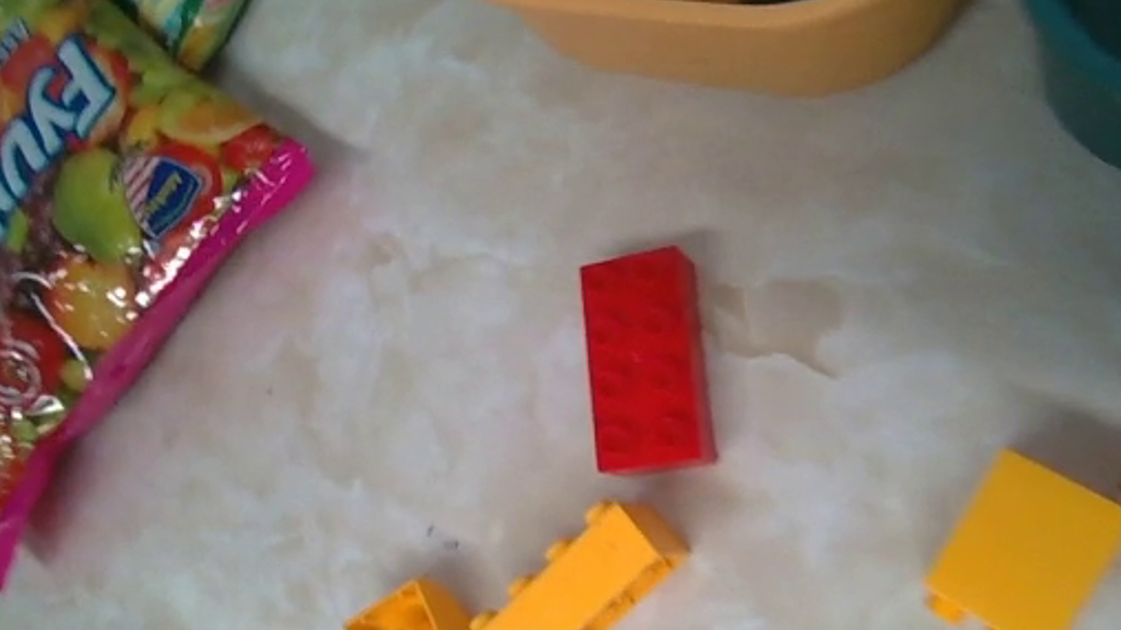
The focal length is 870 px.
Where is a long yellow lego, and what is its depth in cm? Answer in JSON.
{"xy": [575, 600], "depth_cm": 23.8}
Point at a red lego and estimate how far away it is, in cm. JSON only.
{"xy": [651, 359], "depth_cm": 25.2}
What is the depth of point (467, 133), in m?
0.31
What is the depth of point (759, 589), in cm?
25.1
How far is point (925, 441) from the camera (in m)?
0.24
